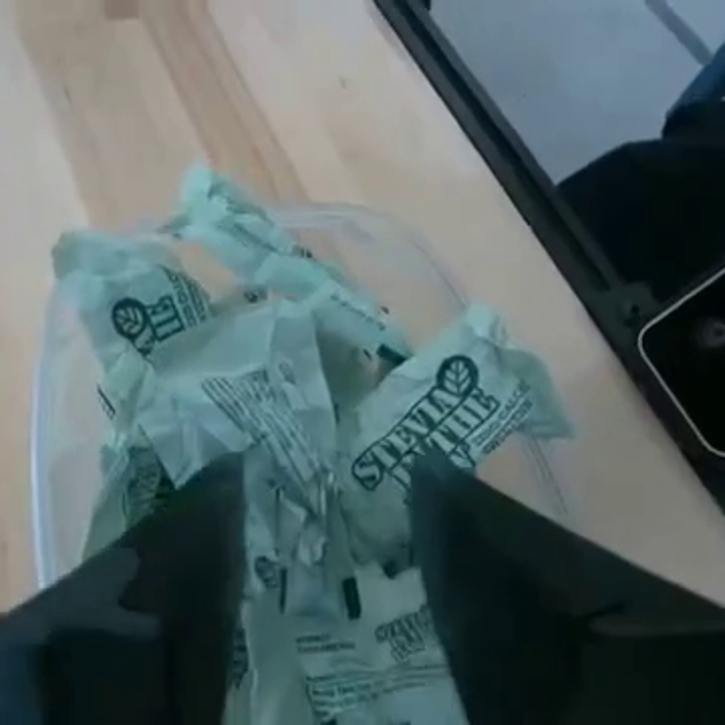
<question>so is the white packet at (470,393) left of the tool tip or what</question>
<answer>no</answer>
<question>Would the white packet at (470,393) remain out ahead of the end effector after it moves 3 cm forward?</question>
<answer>no</answer>
